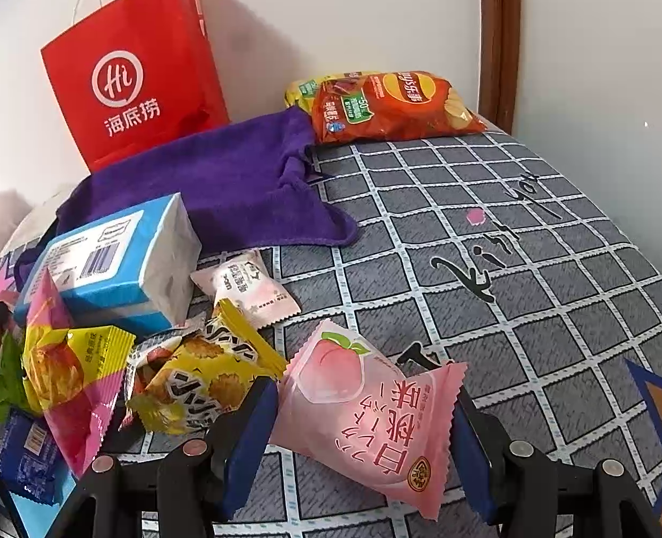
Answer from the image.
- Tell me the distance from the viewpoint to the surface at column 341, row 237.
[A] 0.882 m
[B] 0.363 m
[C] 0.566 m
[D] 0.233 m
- [D] 0.233 m
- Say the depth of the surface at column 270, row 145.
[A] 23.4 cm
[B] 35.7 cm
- [B] 35.7 cm
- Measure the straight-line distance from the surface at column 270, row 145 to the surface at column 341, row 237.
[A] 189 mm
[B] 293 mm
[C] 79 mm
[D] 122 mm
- [A] 189 mm
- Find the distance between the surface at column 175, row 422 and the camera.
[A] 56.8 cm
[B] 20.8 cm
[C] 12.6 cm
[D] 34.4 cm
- [C] 12.6 cm
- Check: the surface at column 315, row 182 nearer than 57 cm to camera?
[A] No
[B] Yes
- [B] Yes
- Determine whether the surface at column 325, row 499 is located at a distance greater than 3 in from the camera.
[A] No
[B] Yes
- [B] Yes
